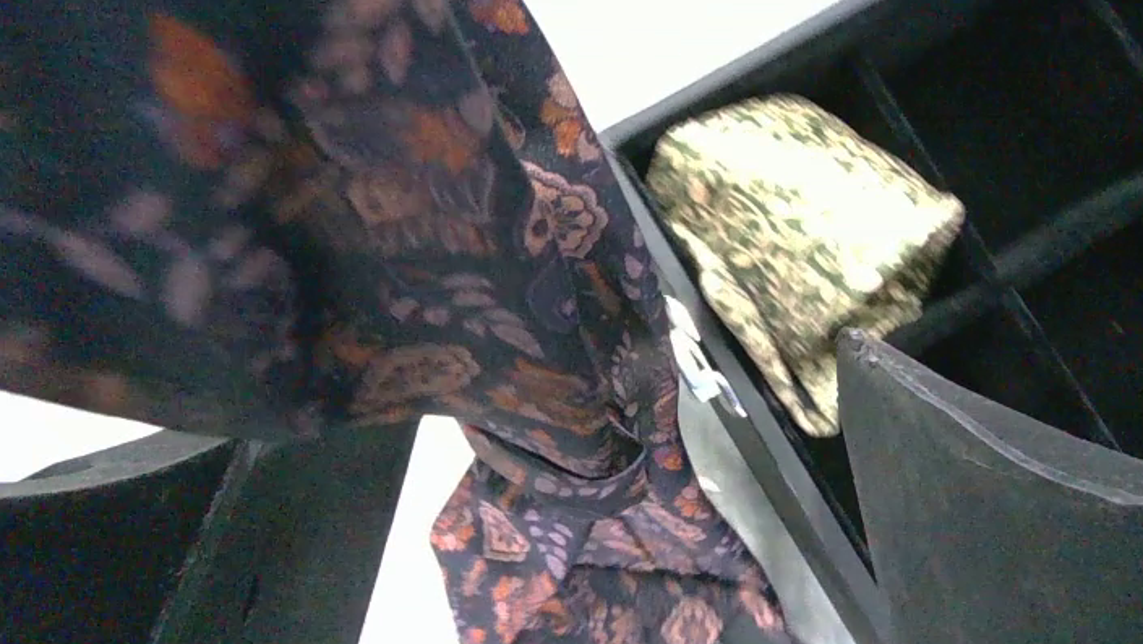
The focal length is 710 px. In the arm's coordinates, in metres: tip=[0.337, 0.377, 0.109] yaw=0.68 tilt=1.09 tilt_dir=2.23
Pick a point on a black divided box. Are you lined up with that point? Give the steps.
Black divided box: pixel (1083, 67)
Where the gripper would land, going straight down: (631, 375)
Error right in the image ≈ 0.144 m
Error up in the image ≈ 0.094 m
Image right, in the arm's axes = (cos(yaw), sin(yaw)) = (cos(0.68), sin(0.68)) = (0.778, 0.629)
Image up, in the arm's axes = (-sin(yaw), cos(yaw)) = (-0.629, 0.778)
Move = error right × image right + error up × image up = 0.144 × (0.778, 0.629) + 0.094 × (-0.629, 0.778) = (0.053, 0.164) m
New position = tip + move = (0.337, 0.377) + (0.053, 0.164) = (0.390, 0.541) m
Distance to move = √(0.053² + 0.164²) = 0.172 m
Lined up (within 0.02 m)? 0.172 ≥ 0.02, so no
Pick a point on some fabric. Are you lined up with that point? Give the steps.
Fabric: pixel (772, 185)
Where the gripper would land, going straight down: (631, 375)
Error right in the image ≈ 0.036 m
Error up in the image ≈ 0.043 m
Image right, in the arm's axes = (cos(yaw), sin(yaw)) = (cos(0.68), sin(0.68)) = (0.778, 0.629)
Image up, in the arm's axes = (-sin(yaw), cos(yaw)) = (-0.629, 0.778)
Move = error right × image right + error up × image up = 0.036 × (0.778, 0.629) + 0.043 × (-0.629, 0.778) = (0.001, 0.056) m
New position = tip + move = (0.337, 0.377) + (0.001, 0.056) = (0.338, 0.433) m
Distance to move = √(0.001² + 0.056²) = 0.056 m
Lined up (within 0.02 m)? 0.056 ≥ 0.02, so no
